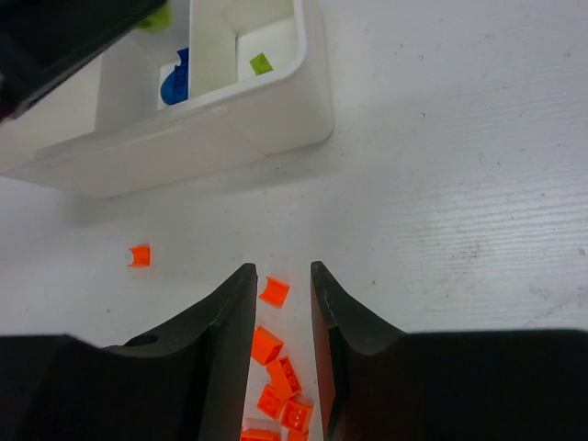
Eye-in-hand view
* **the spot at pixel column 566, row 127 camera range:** 0.209 m.
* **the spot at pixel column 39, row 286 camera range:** 0.354 m.
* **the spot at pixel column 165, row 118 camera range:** 0.205 m.
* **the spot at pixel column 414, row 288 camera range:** 0.221 m.
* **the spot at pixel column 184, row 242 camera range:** 0.297 m.
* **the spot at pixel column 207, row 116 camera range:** 0.209 m.
